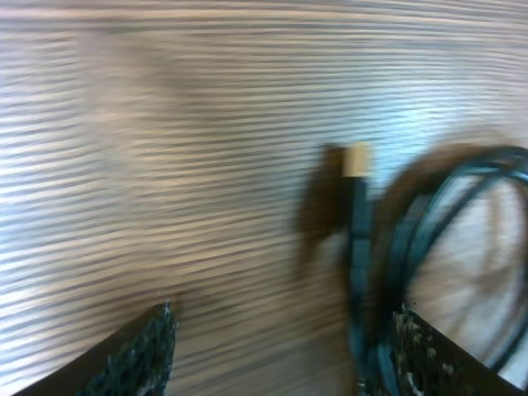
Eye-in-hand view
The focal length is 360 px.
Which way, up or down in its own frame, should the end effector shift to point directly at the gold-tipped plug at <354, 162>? Up
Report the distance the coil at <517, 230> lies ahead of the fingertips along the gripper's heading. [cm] 8.0 centimetres
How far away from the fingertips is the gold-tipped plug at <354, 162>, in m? 0.058 metres
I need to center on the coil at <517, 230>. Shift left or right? Right
